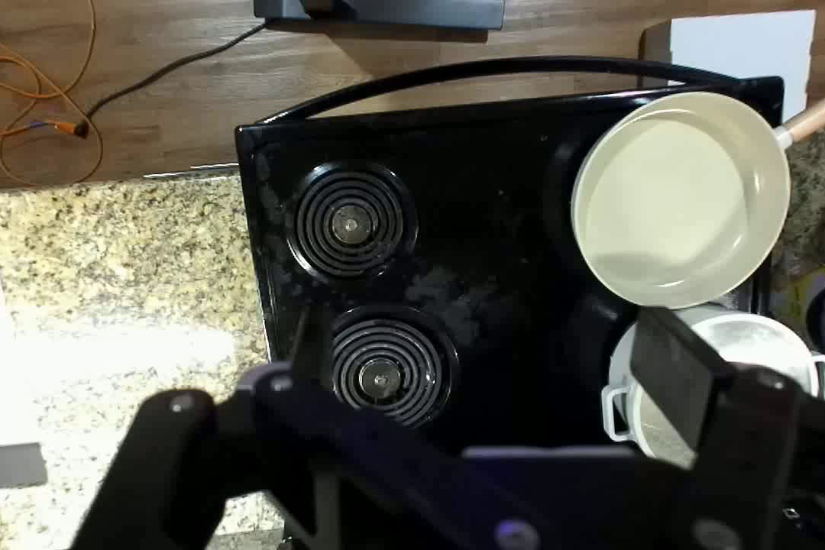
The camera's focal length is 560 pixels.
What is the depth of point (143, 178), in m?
0.81
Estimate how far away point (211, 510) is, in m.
0.11
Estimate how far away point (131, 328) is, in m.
0.84
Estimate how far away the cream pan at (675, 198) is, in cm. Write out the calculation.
Real span ≈ 26.6 cm
Edge pixels: (713, 92), (734, 287)
Apparent span = √((734 - 713)² + (287 - 92)²) = 196 px
Distance from the camera = focal length × real span / apparent span = 560 × 26.6 / 196 = 76.0 cm
